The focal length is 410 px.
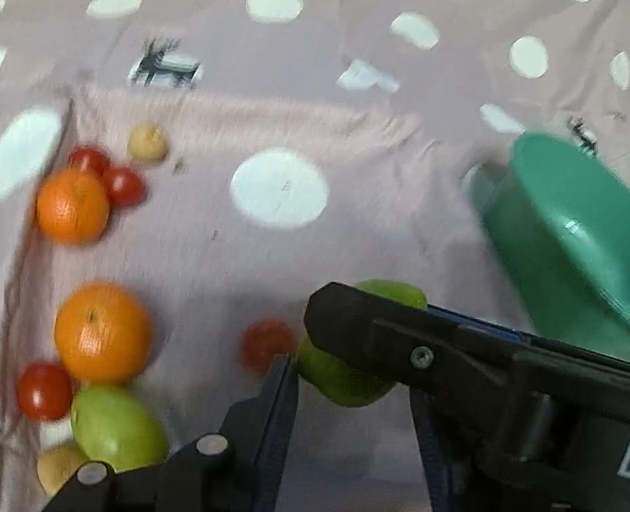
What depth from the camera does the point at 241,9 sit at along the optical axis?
0.406 meters

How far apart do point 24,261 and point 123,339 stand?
7.5cm

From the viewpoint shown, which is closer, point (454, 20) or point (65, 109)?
point (65, 109)

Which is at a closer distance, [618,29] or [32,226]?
[32,226]

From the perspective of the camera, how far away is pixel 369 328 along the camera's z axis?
0.297 ft

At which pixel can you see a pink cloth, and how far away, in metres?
(358, 243), 0.260 metres

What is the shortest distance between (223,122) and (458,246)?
18.4cm

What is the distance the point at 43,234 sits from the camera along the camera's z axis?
188 millimetres

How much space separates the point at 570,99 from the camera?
1.712 feet

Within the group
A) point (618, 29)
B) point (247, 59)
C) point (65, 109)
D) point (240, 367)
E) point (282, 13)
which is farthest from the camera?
point (618, 29)

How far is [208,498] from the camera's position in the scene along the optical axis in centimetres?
6.2

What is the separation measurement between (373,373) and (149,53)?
1.218 feet

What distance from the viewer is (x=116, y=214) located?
225 mm

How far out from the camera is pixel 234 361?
0.635 ft

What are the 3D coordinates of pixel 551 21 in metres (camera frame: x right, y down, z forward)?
(0.371, -0.389, 0.505)

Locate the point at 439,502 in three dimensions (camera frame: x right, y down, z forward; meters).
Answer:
(0.022, 0.046, 0.064)

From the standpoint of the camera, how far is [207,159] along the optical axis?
0.899 feet

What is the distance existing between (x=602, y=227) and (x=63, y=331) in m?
0.426
